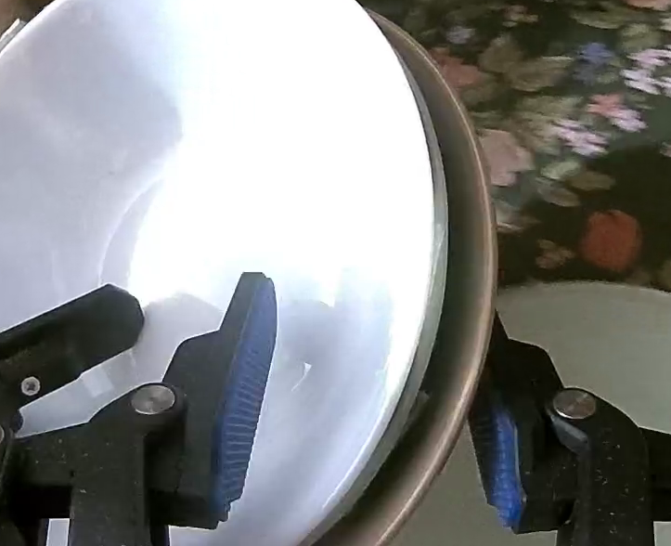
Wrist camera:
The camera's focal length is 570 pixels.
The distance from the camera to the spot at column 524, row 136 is 247 mm.
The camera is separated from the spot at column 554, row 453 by 76 mm.
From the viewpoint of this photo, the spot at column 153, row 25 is 133 mm away.
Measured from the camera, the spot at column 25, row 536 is 69 mm away.
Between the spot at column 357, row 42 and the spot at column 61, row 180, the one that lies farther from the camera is the spot at column 61, row 180.
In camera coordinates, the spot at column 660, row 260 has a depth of 195 mm.
